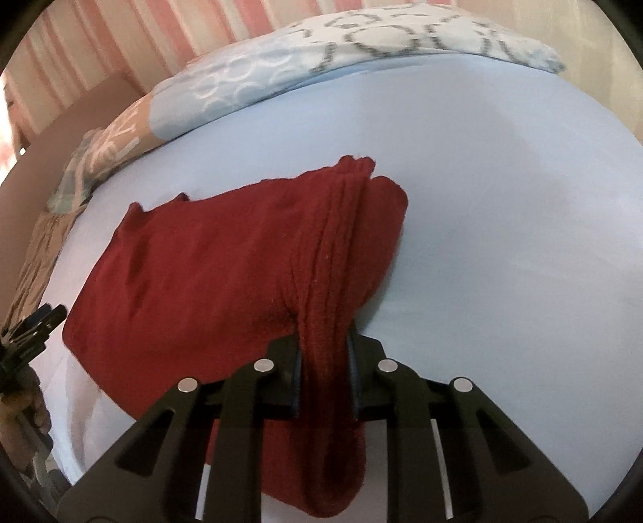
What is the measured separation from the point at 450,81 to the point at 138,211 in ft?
1.919

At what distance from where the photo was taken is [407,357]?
0.143m

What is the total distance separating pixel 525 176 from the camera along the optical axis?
184 millimetres

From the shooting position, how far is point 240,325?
0.498ft

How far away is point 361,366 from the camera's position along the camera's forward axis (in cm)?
7.7

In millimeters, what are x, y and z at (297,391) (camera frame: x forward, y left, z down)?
(69, 7, 42)

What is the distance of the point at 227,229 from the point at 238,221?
0.013m

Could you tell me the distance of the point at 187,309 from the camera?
0.571 ft

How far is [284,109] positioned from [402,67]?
0.285m

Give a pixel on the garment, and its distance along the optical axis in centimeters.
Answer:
[209, 274], 18.6 centimeters

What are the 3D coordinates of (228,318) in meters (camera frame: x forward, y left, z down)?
(0.156, 0.063, 0.041)

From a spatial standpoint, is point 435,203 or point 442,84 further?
point 442,84

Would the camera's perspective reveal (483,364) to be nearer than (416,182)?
Yes

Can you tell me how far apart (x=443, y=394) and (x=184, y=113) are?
0.756m

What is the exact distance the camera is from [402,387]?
64mm

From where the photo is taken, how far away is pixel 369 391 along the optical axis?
0.221 ft

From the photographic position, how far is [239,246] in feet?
0.626

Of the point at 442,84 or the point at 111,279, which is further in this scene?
the point at 442,84
